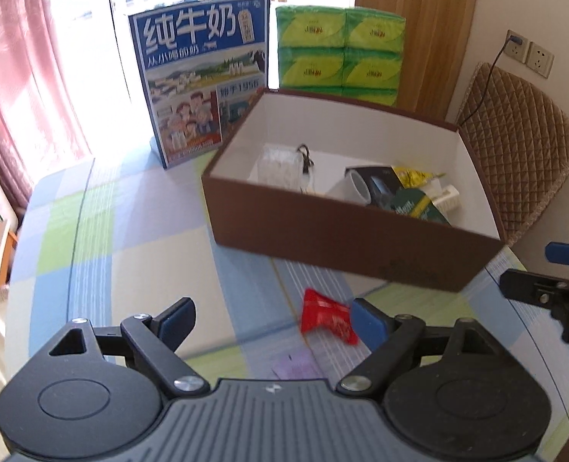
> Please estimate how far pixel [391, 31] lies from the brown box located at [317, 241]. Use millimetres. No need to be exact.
I'd say 466 millimeters.
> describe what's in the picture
A black gripper reaches over a pastel checked tablecloth with small packets, an open brown box of assorted items, a tall blue printed box and stacked green packs behind it.
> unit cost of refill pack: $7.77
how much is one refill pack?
$7.77
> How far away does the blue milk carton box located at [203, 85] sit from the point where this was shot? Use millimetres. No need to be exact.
The camera is 406 millimeters from the blue milk carton box located at [203, 85].
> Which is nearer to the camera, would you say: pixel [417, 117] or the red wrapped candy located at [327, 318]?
That would be the red wrapped candy located at [327, 318].
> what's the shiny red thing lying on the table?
a small red wrapped packet
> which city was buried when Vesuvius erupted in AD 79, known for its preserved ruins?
Pompeii was buried by the eruption.
